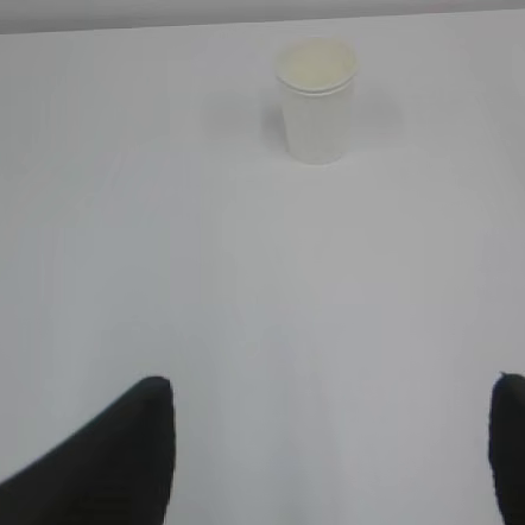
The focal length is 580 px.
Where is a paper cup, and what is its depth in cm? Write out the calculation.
Pixel: (315, 68)
Opposite edges: (315, 38), (315, 163)
Apparent size = 163 − 38 = 125 px
Actual size ≈ 10.2 cm
Depth = focal length × actual size ÷ apparent size = 580 × 10.2 ÷ 125 = 47.3 cm
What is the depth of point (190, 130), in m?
0.543
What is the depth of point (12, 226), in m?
0.471
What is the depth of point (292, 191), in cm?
49.4
